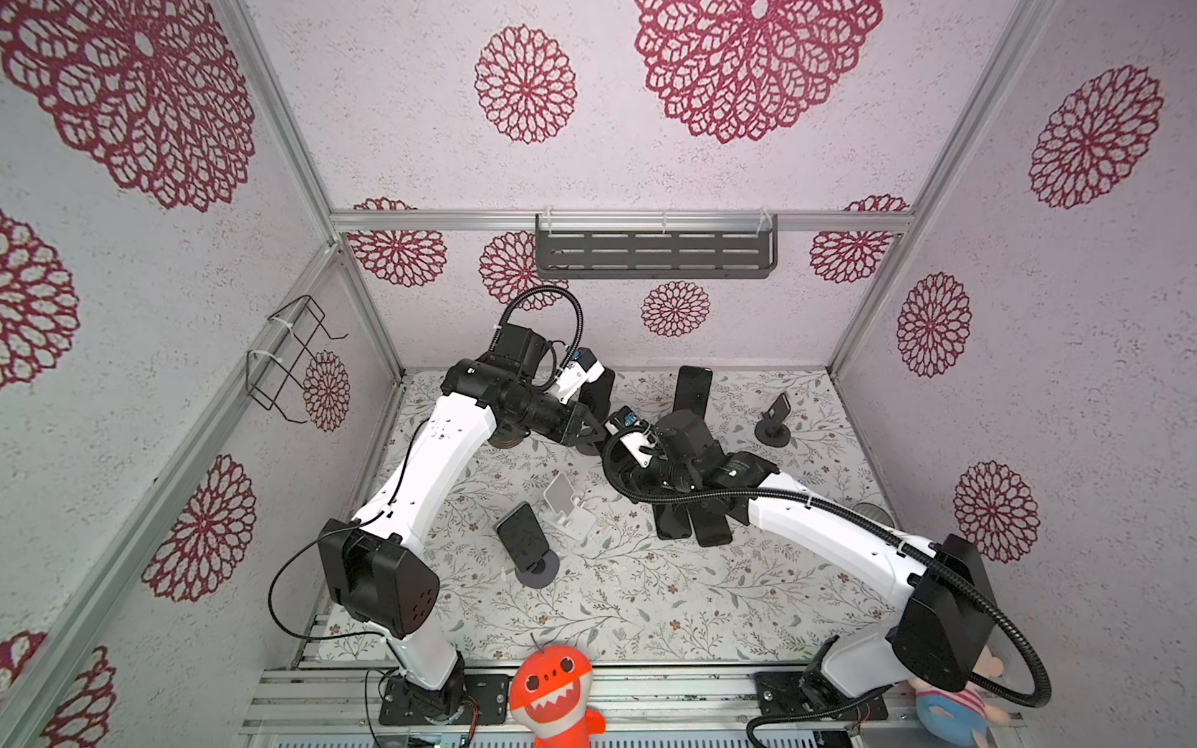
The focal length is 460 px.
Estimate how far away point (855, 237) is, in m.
1.002
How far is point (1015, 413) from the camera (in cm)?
75.5
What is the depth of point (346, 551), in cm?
47.3
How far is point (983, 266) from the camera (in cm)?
81.2
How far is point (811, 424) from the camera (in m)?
1.132
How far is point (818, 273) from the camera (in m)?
1.074
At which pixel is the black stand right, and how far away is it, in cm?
(772, 431), 107.5 cm
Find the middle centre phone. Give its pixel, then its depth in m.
(706, 507), 0.600 m
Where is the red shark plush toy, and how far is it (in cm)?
(550, 687), 68.7 cm
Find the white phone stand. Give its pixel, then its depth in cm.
(573, 515), 94.5 cm
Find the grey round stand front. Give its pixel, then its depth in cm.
(546, 567), 90.0 cm
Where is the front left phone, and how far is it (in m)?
(521, 534), 1.023 m
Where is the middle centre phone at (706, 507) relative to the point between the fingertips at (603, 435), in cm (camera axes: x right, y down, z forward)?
13.2, 8.7, -15.4
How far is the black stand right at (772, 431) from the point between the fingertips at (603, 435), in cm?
51.1
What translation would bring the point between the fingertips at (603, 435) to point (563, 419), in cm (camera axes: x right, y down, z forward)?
-5.9, -2.6, -8.1
